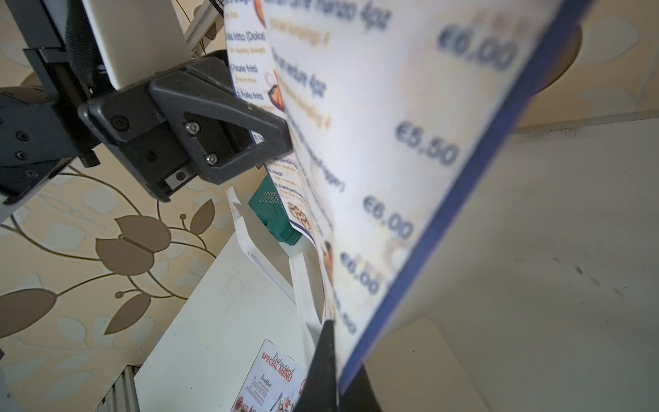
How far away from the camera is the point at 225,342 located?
1.575ft

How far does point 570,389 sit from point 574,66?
1.218ft

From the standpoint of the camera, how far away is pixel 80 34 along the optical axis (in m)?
0.133

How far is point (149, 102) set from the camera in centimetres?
13.7

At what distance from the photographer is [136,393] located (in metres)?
0.550

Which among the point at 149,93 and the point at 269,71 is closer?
the point at 269,71

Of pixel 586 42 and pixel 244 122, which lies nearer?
pixel 244 122

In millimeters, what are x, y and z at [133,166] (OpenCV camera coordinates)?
(-125, -21, 142)

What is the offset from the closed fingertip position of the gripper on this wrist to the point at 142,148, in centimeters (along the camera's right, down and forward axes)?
(-12.1, -8.1, 4.8)

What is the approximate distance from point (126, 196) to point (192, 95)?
68.0 centimetres

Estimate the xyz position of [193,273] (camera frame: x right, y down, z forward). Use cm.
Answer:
(-45.6, 21.3, 73.8)

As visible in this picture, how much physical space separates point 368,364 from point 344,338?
28.9cm

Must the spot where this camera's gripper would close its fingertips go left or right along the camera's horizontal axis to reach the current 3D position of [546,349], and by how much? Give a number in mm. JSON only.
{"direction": "right", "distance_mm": 209}

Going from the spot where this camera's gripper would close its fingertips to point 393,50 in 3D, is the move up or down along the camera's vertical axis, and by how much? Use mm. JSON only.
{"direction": "up", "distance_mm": 79}

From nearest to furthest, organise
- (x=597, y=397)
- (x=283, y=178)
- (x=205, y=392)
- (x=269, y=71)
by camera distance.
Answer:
(x=269, y=71) → (x=283, y=178) → (x=597, y=397) → (x=205, y=392)

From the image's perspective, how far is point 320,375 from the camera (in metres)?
0.067

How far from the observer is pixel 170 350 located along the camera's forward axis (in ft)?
1.883

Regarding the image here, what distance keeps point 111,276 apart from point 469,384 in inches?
32.00

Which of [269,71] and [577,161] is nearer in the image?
[269,71]

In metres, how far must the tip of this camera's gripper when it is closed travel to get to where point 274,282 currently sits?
0.180

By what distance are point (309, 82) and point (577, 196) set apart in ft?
1.264

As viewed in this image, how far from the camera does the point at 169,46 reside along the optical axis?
150mm

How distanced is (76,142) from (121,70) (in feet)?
0.320

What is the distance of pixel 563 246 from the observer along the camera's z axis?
0.879 feet

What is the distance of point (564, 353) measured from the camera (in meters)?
0.221

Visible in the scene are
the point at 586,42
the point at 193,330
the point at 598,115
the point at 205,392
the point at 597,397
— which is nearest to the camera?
the point at 597,397

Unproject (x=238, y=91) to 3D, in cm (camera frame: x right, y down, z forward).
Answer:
(-5.4, -5.8, 12.9)
